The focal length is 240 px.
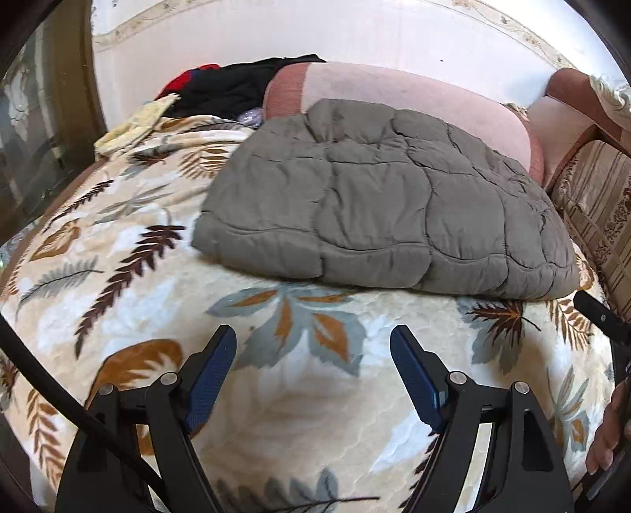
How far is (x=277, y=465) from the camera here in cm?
13.2

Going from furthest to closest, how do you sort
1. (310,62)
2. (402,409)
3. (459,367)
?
(310,62)
(459,367)
(402,409)

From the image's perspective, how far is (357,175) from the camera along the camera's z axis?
0.787ft

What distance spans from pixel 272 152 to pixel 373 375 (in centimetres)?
26.6

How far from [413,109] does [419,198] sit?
37.5cm

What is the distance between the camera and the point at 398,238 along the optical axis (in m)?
0.222

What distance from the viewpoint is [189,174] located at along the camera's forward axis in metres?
0.397

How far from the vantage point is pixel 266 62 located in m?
0.543

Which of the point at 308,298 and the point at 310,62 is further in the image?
the point at 310,62

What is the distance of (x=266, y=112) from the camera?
517mm

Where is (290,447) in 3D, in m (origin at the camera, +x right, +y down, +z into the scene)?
(-0.018, 0.139, 0.145)

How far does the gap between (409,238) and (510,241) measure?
126mm

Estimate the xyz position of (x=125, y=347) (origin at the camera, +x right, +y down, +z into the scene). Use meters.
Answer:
(-0.185, 0.082, 0.175)

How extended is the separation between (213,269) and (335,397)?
0.186 meters

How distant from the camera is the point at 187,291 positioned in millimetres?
235

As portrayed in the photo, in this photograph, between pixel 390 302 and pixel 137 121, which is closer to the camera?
pixel 390 302

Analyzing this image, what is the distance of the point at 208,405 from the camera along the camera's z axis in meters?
0.071
